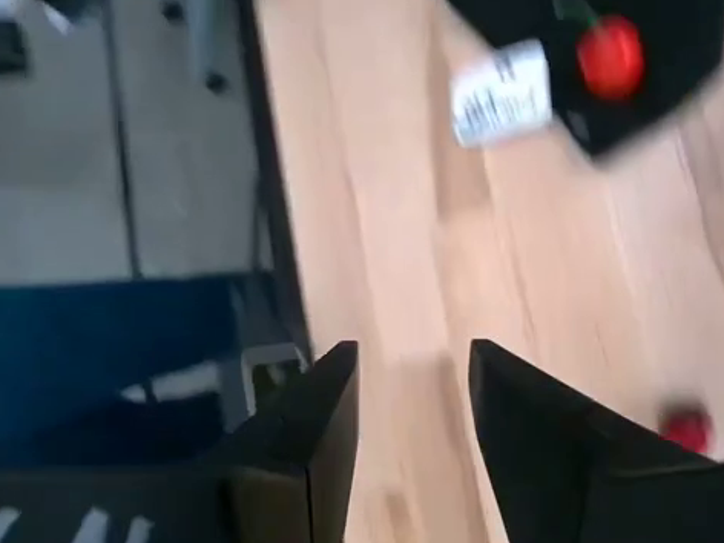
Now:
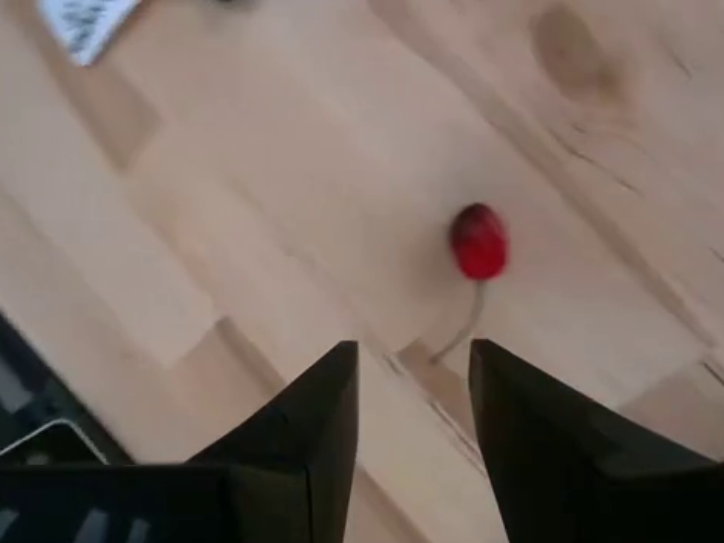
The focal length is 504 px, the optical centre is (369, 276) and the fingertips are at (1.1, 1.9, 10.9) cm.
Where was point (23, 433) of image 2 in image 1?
[270, 341]
